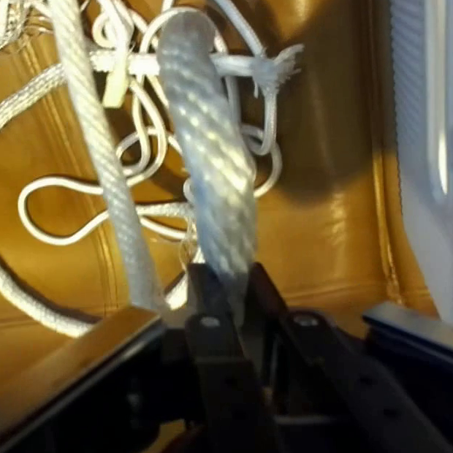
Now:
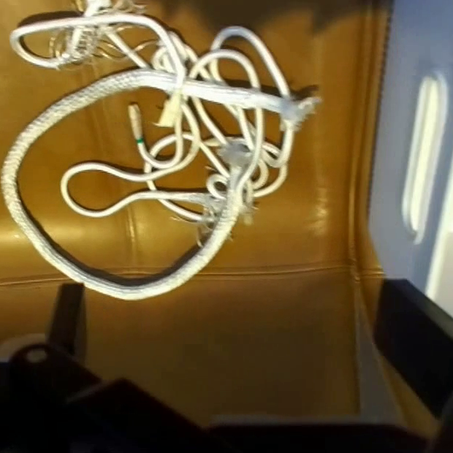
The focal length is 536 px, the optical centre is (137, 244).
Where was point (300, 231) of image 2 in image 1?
[312, 240]
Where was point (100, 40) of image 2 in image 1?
[29, 14]
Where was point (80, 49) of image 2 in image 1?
[9, 28]
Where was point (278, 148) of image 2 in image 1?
[261, 128]
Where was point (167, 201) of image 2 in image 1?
[143, 217]
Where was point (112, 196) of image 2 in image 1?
[80, 217]
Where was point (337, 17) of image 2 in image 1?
out of view
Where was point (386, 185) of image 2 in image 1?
[411, 154]
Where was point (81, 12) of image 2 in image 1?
out of view
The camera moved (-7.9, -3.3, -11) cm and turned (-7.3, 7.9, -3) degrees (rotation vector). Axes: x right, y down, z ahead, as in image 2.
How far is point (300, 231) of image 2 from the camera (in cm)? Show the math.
Same point in image 1: (312, 240)
Lens distortion: small
With the camera's turn undone = (312, 240) rotated by (7.3, -7.9, 3) degrees = (236, 180)
Parallax in x = 236 - 300 = -64 px
Pixels from centre = 236 - 137 = 99 px
Depth = (focal length * move right - pixels from centre * move ahead) / parallax = (536 * (-7.9) - 99 * (-11)) / (-64) = (-4234.4 - (-1089)) / (-64) = -3145.4 / (-64) = 49.1 cm
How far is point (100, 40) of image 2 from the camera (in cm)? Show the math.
Same point in image 1: (29, 14)
Lens distortion: small
With the camera's turn undone = (29, 14) rotated by (7.3, -7.9, 3) degrees = (-46, -91)
Parallax in x = -46 - 100 = -146 px
Pixels from centre = -46 - 137 = -183 px
Depth = (focal length * move right - pixels from centre * move ahead) / parallax = (536 * (-7.9) - (-183) * (-11)) / (-146) = (-4234.4 - 2013) / (-146) = -6247.4 / (-146) = 42.8 cm
